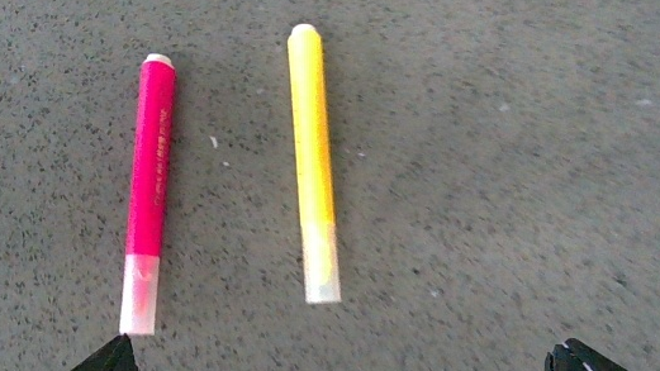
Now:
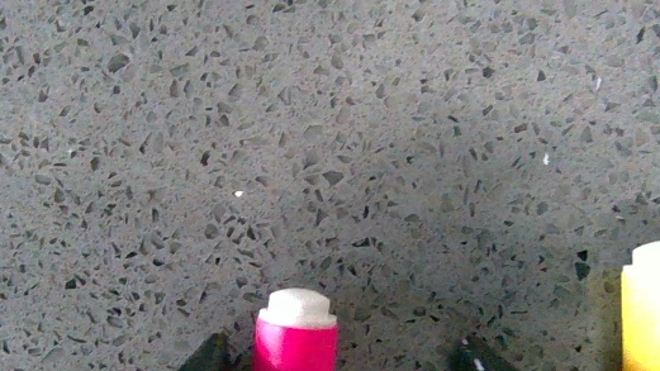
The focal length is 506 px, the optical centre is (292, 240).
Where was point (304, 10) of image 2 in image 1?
out of view
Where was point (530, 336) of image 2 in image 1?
[257, 75]
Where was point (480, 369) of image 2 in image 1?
on the gripper
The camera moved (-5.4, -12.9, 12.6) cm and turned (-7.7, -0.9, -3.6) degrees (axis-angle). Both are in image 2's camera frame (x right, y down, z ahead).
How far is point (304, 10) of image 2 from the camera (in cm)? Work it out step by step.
In image 1: out of view, so can't triangulate
Depth ≈ 10.3 cm
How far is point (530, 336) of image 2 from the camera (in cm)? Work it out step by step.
In image 1: (257, 75)
Lens distortion: small
Without the rotation = (257, 75) rotated by (7.7, 0.9, 3.6) degrees = (276, -6)
Parallax in y = -6 − 336 = -342 px
Pixels from centre = -6 − 240 = -246 px
Depth = (focal length × move down − pixels from centre × move ahead) / parallax = (506 × (-12.9) − (-246) × 12.6) / (-342) = (-6527.4 − (-3099.6)) / (-342) = -3427.8 / (-342) = 10.0 cm
